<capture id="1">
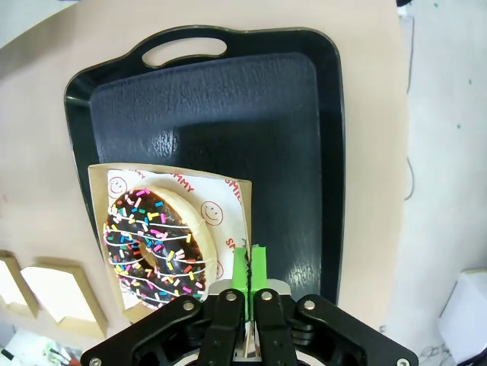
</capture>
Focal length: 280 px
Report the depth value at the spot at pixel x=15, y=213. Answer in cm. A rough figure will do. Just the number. 34
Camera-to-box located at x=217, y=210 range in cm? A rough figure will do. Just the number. 16
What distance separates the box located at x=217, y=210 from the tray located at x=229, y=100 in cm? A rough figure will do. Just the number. 14
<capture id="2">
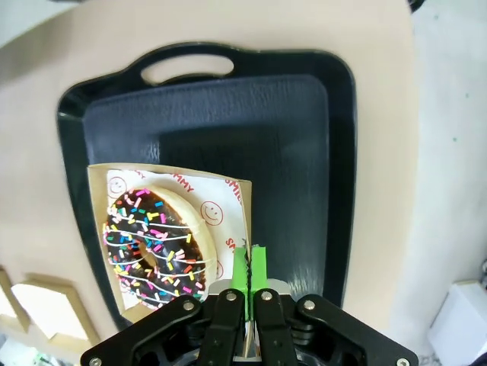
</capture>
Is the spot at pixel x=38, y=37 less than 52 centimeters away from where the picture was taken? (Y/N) Y.
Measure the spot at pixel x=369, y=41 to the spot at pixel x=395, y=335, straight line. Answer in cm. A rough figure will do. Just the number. 187
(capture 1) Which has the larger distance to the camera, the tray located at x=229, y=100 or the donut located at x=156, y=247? tray
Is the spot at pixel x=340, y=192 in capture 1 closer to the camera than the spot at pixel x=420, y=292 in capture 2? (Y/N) Y.
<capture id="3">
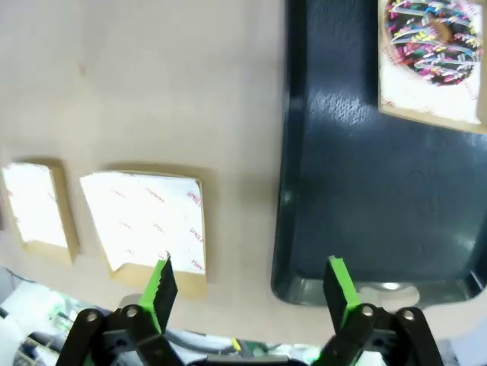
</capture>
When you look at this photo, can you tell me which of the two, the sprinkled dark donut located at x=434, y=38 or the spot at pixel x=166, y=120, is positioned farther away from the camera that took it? spot at pixel x=166, y=120
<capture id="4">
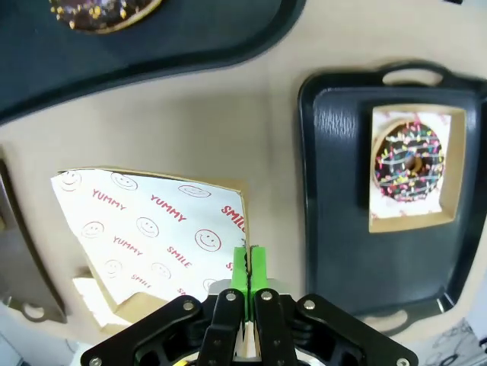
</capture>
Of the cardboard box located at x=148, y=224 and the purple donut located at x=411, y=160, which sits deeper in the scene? purple donut
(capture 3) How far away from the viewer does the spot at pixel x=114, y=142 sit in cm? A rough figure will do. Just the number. 27
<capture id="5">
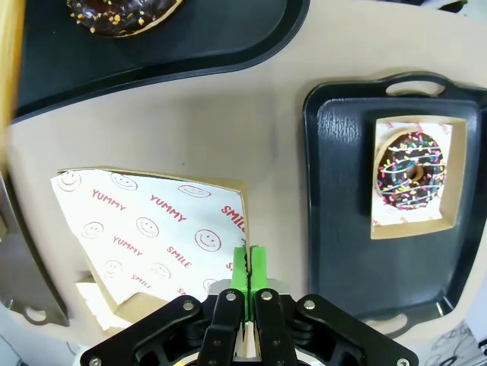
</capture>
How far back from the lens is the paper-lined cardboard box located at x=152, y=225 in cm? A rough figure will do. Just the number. 15
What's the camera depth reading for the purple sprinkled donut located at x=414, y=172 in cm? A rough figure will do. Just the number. 27
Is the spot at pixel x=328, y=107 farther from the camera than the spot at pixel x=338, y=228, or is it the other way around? spot at pixel x=338, y=228
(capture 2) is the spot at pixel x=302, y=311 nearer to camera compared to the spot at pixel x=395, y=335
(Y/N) Y.
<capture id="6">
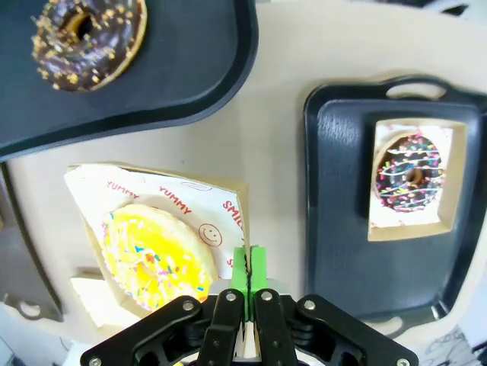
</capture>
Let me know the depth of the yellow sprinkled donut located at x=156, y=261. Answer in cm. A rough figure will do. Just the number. 15
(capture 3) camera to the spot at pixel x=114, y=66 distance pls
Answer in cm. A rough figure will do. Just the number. 24
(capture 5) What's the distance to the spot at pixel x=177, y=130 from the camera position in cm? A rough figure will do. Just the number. 32
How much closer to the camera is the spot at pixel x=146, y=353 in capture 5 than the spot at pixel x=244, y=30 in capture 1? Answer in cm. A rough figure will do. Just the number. 16
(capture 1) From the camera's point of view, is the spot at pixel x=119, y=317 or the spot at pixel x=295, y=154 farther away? spot at pixel x=119, y=317
